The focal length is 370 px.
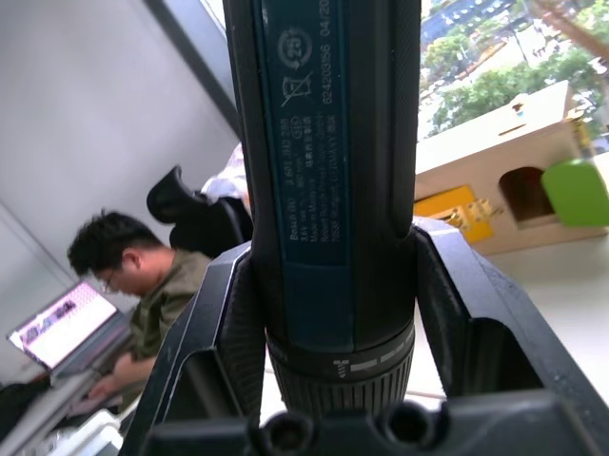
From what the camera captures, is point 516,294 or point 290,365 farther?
point 290,365

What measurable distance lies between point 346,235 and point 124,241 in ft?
3.349

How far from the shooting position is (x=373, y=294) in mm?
77

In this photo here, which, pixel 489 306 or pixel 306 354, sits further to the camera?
pixel 306 354

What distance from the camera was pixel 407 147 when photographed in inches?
2.76

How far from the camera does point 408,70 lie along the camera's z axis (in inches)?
2.59

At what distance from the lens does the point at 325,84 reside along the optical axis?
61 millimetres

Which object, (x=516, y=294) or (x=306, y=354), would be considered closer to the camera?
(x=516, y=294)

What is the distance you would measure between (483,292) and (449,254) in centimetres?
1.0

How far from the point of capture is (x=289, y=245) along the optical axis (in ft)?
0.240

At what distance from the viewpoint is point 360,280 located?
0.246 ft

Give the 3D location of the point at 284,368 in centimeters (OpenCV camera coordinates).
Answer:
(-0.5, 3.5, 9.1)

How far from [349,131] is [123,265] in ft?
3.371

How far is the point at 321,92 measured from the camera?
61mm

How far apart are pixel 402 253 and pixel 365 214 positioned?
13 mm

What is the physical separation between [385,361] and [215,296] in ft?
0.139

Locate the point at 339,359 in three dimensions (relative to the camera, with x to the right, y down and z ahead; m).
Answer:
(0.008, 0.030, 0.082)

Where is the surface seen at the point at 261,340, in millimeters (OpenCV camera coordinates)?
(-10, 26, 83)

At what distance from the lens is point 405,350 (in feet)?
0.293

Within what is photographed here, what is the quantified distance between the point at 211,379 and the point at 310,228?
3.2 cm

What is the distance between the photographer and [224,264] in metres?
0.084
